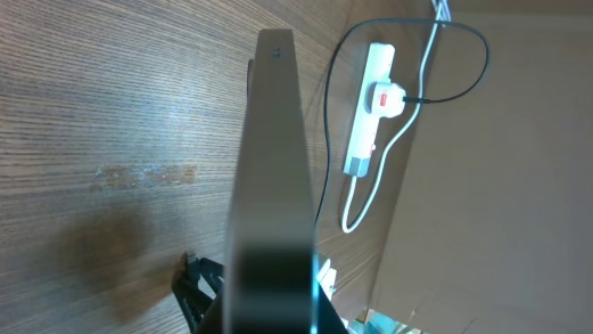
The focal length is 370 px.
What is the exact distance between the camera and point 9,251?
18.9 centimetres

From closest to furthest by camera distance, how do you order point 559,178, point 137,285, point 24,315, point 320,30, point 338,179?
point 24,315 → point 137,285 → point 320,30 → point 338,179 → point 559,178

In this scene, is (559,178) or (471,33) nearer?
(559,178)

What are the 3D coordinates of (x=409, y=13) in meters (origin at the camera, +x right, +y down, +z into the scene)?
(0.200, -0.275, 0.664)

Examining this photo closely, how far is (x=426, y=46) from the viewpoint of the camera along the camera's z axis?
0.82 meters

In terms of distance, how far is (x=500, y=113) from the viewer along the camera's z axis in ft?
2.75

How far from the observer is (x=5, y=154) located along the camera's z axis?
0.17 metres

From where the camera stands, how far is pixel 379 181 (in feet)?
2.54

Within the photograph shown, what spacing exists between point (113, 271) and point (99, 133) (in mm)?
101

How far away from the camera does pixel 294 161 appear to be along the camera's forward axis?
7.5 centimetres

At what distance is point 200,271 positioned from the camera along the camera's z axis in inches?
12.68

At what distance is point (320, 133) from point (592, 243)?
2.166ft

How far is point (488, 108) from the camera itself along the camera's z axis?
84.9 cm

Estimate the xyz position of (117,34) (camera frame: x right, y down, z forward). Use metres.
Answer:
(-0.107, -0.079, 0.210)

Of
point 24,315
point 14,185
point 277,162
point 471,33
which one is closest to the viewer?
point 277,162

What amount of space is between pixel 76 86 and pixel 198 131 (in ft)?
0.34

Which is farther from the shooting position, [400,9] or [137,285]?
[400,9]

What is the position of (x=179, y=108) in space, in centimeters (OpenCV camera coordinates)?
(-8.7, -4.3, 26.6)

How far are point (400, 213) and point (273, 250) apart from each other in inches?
36.86

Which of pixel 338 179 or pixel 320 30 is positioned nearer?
pixel 320 30

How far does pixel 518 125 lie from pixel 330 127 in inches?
21.23

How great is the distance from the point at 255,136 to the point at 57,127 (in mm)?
168

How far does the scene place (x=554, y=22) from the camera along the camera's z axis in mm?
785
